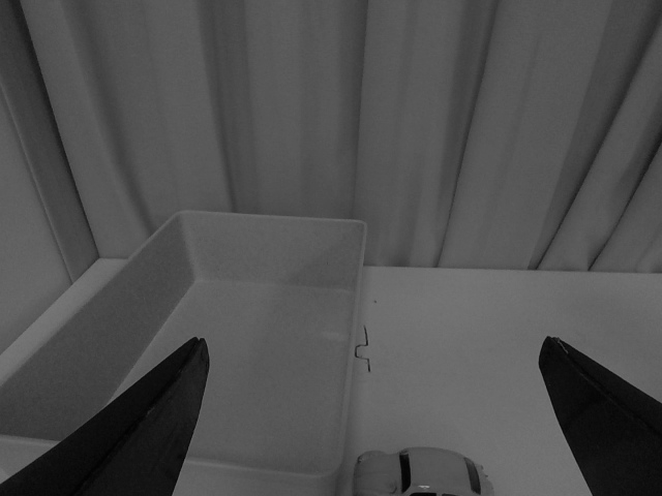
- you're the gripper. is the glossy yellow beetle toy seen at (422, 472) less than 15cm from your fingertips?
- Nope
